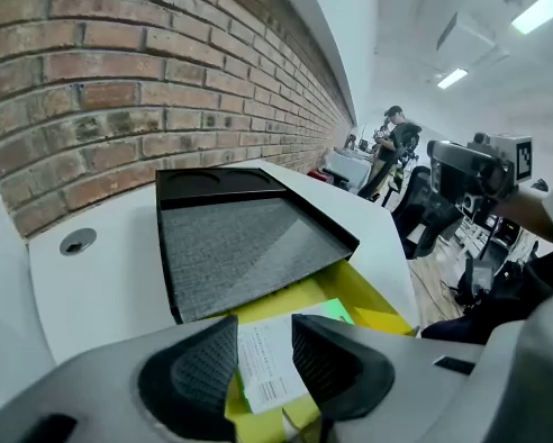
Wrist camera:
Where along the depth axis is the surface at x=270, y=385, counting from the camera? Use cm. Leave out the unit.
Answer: 11.4
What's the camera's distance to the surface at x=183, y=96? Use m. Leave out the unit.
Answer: 0.330
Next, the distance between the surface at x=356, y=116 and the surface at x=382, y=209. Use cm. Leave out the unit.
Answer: 308.8
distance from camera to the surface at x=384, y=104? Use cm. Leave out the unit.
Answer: 316.6
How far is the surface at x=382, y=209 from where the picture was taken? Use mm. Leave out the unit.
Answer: 584
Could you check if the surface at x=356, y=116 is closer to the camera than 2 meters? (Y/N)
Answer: N
